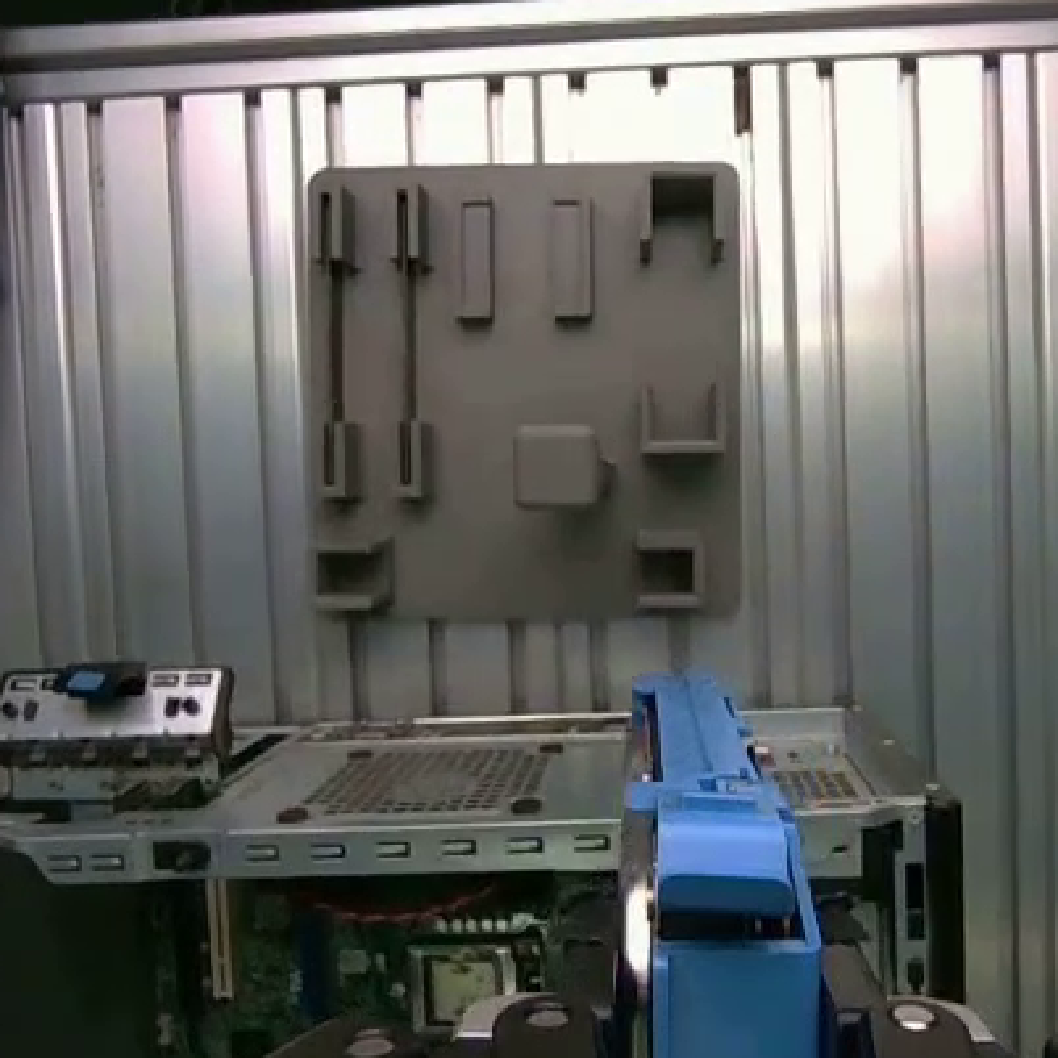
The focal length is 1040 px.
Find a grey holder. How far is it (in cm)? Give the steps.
Pixel: (530, 364)
Endpoints: (522, 168), (525, 618)
Apparent size = √((525 - 522)² + (618 - 168)²) = 450 px
Actual size ≈ 21.6 cm
Depth = focal length × actual size / apparent size = 1040 × 21.6 / 450 = 49.9 cm
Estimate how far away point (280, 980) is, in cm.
50.6
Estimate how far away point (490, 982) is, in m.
0.501
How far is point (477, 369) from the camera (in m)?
0.500
